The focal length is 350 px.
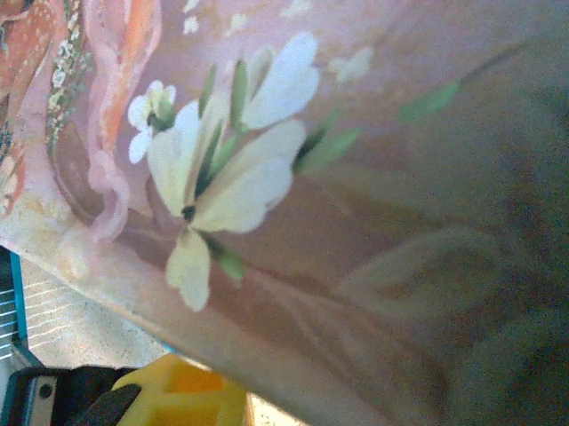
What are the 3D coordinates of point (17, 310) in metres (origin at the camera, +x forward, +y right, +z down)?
(0.551, -0.430, 0.150)

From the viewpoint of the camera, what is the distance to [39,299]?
465mm

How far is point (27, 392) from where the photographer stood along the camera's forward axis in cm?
14.9

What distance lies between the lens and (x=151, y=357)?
11.90 inches

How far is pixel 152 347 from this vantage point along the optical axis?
299 millimetres

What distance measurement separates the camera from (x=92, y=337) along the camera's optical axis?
1.228 feet

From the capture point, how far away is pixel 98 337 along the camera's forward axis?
1.196ft

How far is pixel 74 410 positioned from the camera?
0.522ft

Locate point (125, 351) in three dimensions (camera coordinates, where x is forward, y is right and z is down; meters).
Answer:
(0.330, -0.153, 0.130)

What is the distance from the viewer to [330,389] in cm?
6.0

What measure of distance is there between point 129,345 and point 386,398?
0.325 metres

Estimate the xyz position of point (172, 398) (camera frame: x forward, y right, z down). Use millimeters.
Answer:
(59, -19, 31)

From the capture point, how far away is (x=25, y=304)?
50.6 centimetres

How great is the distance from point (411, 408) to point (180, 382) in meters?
0.041
